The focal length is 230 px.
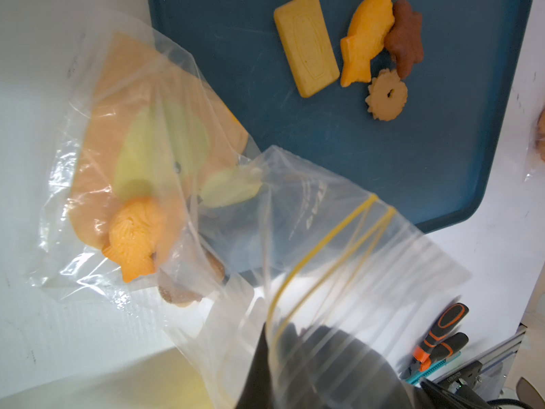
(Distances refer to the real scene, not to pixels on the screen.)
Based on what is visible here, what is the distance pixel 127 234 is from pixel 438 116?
30.2 centimetres

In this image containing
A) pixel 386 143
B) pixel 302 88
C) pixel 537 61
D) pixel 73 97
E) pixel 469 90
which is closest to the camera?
pixel 73 97

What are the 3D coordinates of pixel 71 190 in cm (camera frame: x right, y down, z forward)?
(-12.4, -0.8, 14.5)

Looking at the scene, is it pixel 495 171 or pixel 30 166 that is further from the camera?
pixel 495 171

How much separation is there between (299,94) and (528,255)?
0.593 metres

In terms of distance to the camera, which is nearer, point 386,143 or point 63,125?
point 63,125

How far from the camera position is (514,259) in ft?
1.401

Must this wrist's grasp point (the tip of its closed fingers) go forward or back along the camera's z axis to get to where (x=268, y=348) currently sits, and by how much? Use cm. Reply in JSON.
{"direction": "back", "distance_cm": 1.8}

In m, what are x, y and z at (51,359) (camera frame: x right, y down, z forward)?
(-0.161, 0.106, 0.172)

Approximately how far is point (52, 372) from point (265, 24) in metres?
0.283

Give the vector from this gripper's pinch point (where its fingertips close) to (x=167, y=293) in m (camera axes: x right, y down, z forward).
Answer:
(-0.075, 0.008, 0.064)

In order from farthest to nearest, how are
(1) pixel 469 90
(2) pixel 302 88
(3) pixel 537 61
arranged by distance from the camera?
(3) pixel 537 61
(1) pixel 469 90
(2) pixel 302 88

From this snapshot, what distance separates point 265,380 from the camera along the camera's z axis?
0.065 m

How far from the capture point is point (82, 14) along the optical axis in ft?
0.418

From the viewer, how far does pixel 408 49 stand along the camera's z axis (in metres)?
0.188

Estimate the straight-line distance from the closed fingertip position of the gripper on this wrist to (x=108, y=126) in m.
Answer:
0.136

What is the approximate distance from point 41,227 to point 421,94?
326 mm

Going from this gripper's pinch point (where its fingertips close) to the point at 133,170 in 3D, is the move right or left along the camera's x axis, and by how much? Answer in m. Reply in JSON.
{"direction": "left", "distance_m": 0.085}

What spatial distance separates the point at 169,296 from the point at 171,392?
0.125m

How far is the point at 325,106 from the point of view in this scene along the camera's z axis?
19.0cm

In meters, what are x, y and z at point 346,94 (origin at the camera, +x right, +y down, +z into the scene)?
(0.064, -0.089, 0.194)

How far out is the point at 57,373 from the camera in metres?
0.176

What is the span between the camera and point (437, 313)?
37.0cm

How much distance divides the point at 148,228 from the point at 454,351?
519mm

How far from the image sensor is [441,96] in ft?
0.768

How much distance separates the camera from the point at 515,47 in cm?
24.9
